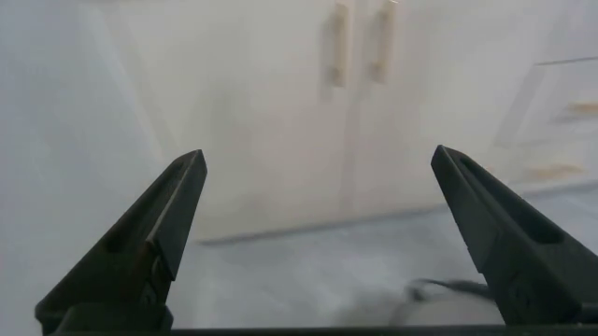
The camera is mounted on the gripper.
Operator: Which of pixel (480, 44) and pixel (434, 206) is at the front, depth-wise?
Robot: Of the two, pixel (480, 44) and pixel (434, 206), the one nearest the camera is pixel (480, 44).
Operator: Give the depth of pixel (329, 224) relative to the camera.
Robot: Looking through the camera, pixel (329, 224) is about 1015 millimeters away.
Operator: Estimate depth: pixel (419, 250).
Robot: The camera sees pixel (419, 250) at a depth of 947 millimeters.
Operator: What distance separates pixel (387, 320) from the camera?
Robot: The picture puts pixel (387, 320) at a depth of 808 millimeters.
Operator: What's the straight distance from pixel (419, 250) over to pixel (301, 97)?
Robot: The vector from pixel (419, 250) to pixel (301, 97) has a length of 632 millimeters.
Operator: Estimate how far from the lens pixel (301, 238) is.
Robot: The distance between the lens and pixel (301, 238) is 986 millimeters.
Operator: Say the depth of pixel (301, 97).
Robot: Pixel (301, 97) is at a depth of 609 millimeters.
